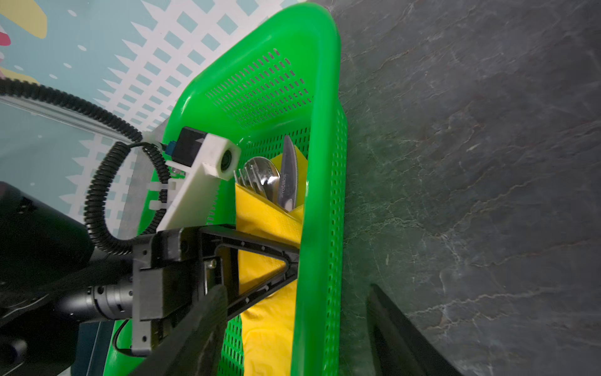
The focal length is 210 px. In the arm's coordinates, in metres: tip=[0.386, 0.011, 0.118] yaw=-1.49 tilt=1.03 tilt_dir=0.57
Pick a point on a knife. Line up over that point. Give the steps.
Knife: pixel (289, 171)
Spot straight below the gripper: (317, 296)
Offset right in the picture ~ -0.042 m
Offset up in the picture ~ 0.089 m
Picture right, in the arm's axes = (cos(yaw), sin(yaw)) = (cos(-1.49), sin(-1.49)) = (0.081, -0.997)
Picture up, in the arm's axes = (-sin(yaw), cos(yaw)) = (0.997, 0.081)
Move = offset right * picture right + offset up * picture up = -0.042 * (0.081, -0.997) + 0.089 * (0.997, 0.081) = (0.085, 0.049) m
Goal = tip + move = (0.386, 0.011) + (0.085, 0.049) = (0.471, 0.060) m
Distance to move = sqrt(0.085**2 + 0.049**2) = 0.098 m
Lined up before the move (within 0.02 m)? 0.098 >= 0.02, so no
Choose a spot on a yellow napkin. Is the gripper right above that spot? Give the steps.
Yellow napkin: pixel (261, 220)
Spot straight below the gripper: (317, 296)
Offset right in the picture ~ -0.064 m
Offset up in the picture ~ 0.049 m
Picture right, in the arm's axes = (cos(yaw), sin(yaw)) = (cos(-1.49), sin(-1.49)) = (0.081, -0.997)
Picture up, in the arm's axes = (-sin(yaw), cos(yaw)) = (0.997, 0.081)
Move = offset right * picture right + offset up * picture up = -0.064 * (0.081, -0.997) + 0.049 * (0.997, 0.081) = (0.044, 0.068) m
Goal = tip + move = (0.386, 0.011) + (0.044, 0.068) = (0.430, 0.079) m
Distance to move = sqrt(0.044**2 + 0.068**2) = 0.081 m
Lined up (within 0.02 m)? 0.081 >= 0.02, so no
